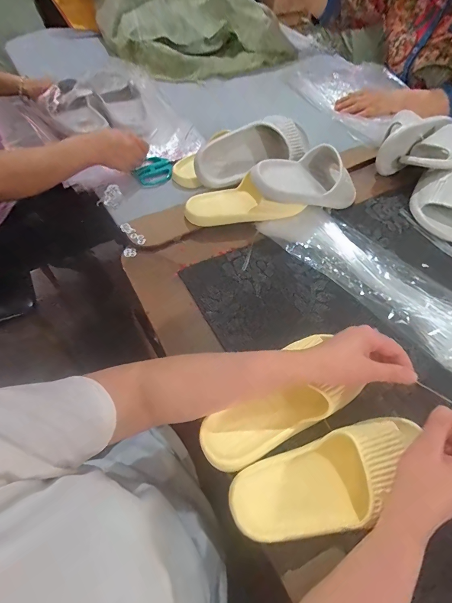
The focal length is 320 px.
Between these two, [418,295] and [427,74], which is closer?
[418,295]

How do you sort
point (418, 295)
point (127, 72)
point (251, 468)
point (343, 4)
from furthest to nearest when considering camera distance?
point (343, 4)
point (127, 72)
point (418, 295)
point (251, 468)

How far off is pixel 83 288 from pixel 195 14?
0.990m

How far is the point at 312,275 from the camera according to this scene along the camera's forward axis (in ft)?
1.835

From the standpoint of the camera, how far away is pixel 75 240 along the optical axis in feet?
2.976

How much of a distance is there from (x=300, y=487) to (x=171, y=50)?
1107 mm

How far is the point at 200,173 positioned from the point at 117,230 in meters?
0.441

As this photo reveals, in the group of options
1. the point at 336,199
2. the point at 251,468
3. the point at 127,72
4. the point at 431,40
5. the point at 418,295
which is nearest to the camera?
the point at 251,468

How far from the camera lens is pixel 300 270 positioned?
56.2 centimetres

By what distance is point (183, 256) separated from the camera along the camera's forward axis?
571 millimetres

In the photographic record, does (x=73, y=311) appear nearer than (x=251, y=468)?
No

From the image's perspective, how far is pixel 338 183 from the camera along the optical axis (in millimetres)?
577

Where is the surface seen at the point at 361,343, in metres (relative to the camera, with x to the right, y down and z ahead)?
(0.158, 0.049, 0.372)

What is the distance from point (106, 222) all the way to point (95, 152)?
0.354 metres

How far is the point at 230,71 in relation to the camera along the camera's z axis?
963mm

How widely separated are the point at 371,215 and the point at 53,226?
2.490 ft

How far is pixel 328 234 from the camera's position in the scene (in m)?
0.584

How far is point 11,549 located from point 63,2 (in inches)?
65.26

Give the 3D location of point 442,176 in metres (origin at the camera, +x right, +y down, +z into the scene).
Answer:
(0.443, -0.255, 0.653)

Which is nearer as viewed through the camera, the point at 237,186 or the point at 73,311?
the point at 237,186

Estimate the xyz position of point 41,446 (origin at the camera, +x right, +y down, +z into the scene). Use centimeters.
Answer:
(-15.6, 12.2, 27.0)

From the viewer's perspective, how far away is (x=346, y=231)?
61.0 cm

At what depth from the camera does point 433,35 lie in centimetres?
89.4
